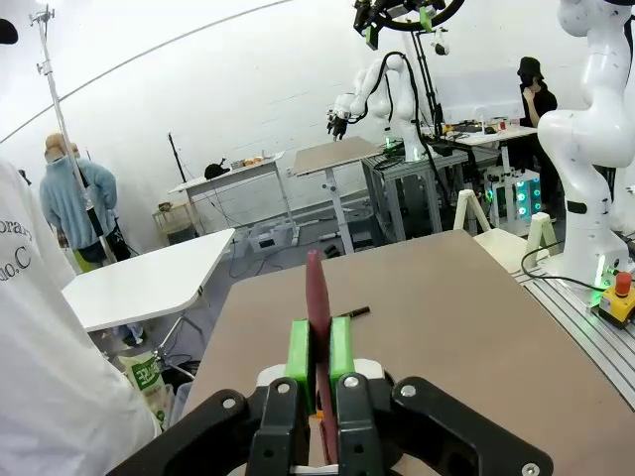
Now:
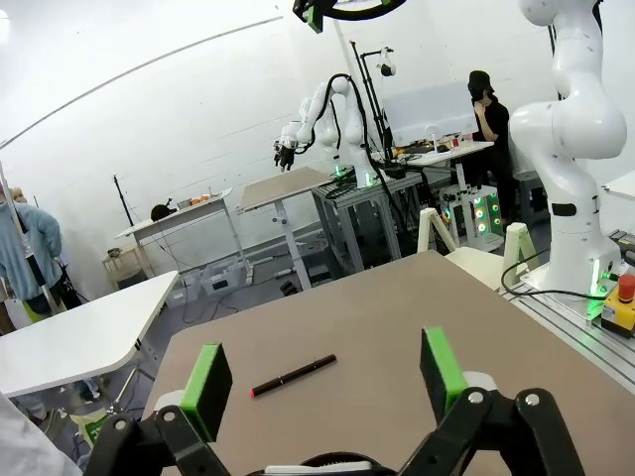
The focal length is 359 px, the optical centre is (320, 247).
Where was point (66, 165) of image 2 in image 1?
[121, 122]
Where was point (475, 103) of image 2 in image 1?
[525, 89]
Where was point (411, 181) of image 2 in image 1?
[457, 160]
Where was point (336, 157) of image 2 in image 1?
[387, 129]
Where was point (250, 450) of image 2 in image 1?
hidden
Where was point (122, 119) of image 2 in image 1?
[178, 80]
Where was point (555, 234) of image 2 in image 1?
[568, 228]
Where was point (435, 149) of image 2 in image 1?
[482, 130]
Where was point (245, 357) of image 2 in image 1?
[296, 305]
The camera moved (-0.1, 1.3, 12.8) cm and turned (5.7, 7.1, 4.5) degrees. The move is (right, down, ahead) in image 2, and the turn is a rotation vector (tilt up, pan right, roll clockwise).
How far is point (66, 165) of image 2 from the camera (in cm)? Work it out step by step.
Match in image 1: (121, 122)
Lens distortion: too large to triangulate
Depth ≈ 349.7 cm
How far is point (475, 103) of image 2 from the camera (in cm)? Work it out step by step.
Match in image 1: (525, 89)
Lens distortion: too large to triangulate
Depth ≈ 252.1 cm
